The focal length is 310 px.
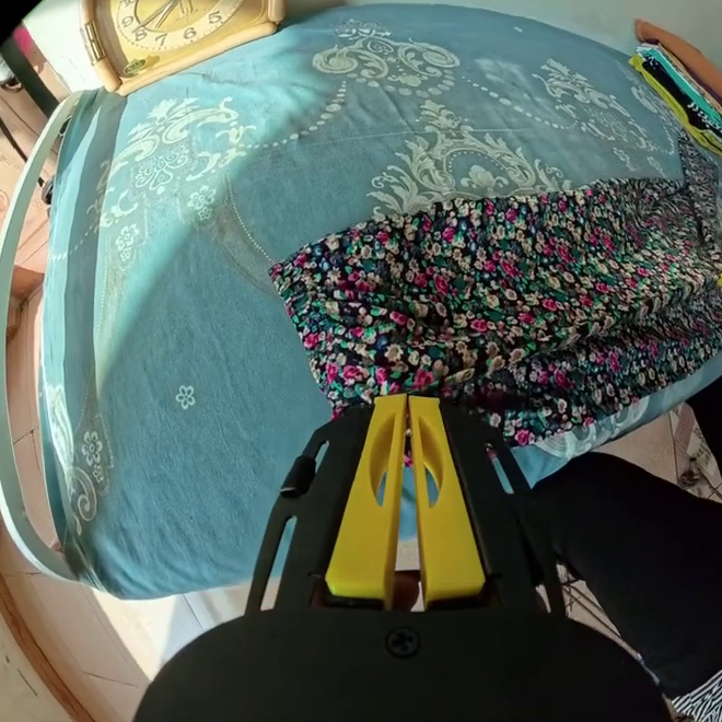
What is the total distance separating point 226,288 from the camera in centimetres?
30.6

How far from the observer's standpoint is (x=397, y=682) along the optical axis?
1.27 inches

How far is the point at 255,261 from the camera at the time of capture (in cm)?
31.0

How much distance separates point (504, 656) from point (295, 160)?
1.424ft

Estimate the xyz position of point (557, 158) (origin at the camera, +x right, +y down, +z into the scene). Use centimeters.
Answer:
(26.2, -30.5, 33.3)

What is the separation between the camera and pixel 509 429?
0.804 feet

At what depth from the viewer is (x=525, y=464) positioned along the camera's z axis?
0.259 m

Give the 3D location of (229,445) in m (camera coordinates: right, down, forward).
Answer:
(-0.128, 0.076, 0.274)

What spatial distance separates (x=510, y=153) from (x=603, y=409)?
343 millimetres

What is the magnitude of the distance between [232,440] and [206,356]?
3.45 inches

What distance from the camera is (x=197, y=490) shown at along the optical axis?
0.868 feet

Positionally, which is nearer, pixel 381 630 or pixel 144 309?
pixel 381 630

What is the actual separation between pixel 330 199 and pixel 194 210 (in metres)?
0.167

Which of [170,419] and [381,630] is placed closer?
[381,630]

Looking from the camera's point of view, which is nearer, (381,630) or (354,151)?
(381,630)

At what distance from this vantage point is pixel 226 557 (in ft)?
0.827

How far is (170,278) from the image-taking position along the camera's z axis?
0.311m

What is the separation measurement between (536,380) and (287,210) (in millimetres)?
314

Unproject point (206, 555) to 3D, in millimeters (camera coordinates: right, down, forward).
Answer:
(-166, 187, 252)

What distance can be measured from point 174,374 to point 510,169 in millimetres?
454

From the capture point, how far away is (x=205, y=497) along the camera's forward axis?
10.36 inches
